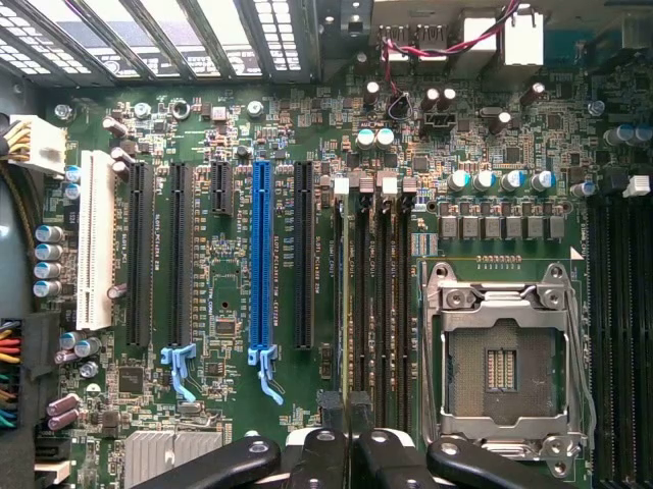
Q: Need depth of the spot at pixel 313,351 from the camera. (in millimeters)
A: roughly 200mm
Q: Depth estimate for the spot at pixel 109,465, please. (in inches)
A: roughly 7.9in
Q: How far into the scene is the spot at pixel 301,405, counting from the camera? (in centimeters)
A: roughly 19.9cm
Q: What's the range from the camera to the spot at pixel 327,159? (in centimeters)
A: roughly 20.4cm
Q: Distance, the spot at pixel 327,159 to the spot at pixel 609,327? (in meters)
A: roughly 0.162m
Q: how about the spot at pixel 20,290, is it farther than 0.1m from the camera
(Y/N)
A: Y
